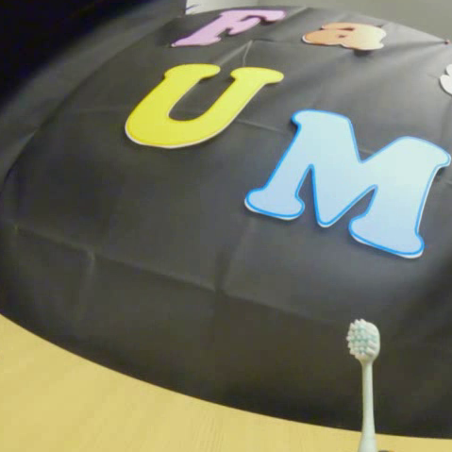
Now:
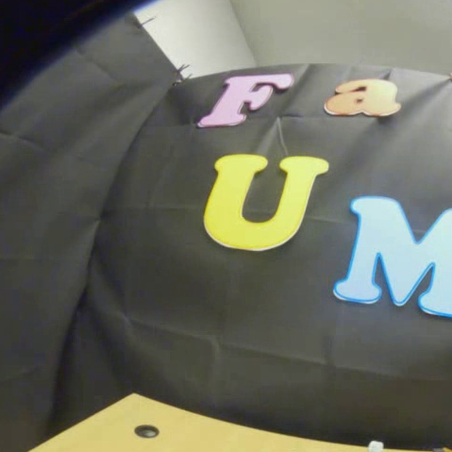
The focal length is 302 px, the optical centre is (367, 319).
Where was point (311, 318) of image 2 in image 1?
[211, 231]
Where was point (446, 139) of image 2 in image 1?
[422, 81]
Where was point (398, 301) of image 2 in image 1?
[323, 221]
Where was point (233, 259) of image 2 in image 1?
[143, 161]
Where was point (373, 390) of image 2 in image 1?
[270, 336]
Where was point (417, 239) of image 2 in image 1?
[362, 158]
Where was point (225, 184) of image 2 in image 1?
[165, 87]
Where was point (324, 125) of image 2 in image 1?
[295, 49]
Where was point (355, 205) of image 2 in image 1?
[298, 116]
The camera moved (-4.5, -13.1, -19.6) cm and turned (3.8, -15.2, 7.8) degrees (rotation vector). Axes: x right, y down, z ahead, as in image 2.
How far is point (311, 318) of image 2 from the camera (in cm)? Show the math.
Same point in image 1: (211, 231)
Lens distortion: too large to triangulate
Depth by eye ≈ 83.7 cm
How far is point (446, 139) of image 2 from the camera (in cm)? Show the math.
Same point in image 1: (422, 81)
Lens distortion: too large to triangulate
Depth by eye ≈ 84.3 cm
